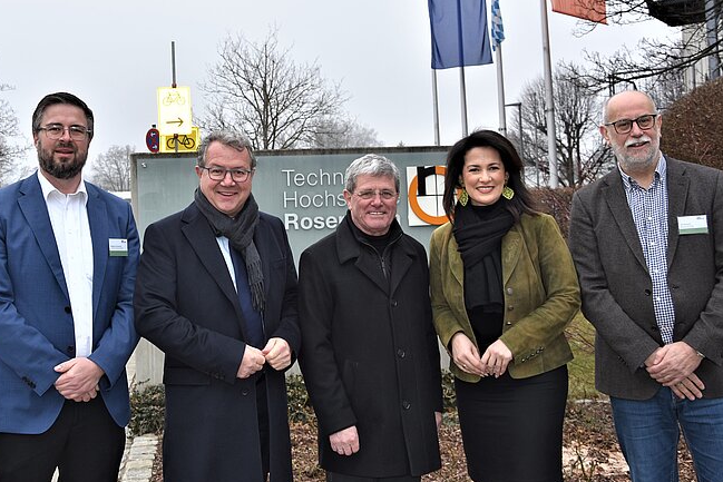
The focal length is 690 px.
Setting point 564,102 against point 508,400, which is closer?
point 508,400

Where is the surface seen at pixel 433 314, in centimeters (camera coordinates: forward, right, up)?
(340, 36, -36)

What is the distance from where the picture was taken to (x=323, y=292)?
331cm

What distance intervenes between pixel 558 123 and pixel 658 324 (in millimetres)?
37918

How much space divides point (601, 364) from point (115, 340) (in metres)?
2.38

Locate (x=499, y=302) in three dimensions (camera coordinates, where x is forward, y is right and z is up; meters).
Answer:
(3.28, 0.65, -0.29)

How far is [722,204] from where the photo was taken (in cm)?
329

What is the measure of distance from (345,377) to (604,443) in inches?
137

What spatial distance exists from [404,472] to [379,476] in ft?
0.40

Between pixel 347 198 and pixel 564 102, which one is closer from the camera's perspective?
pixel 347 198

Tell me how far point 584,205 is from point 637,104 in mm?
553

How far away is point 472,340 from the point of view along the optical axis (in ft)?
10.8

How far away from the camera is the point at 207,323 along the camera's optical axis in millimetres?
3185

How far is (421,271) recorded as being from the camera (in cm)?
344

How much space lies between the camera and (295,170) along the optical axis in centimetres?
849

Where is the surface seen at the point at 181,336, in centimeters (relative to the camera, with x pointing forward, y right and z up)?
(303, -79, -42)

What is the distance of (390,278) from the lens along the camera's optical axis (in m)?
3.32

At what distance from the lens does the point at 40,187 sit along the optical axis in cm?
331

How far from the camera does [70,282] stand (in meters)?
3.25

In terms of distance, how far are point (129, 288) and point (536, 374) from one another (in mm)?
2022
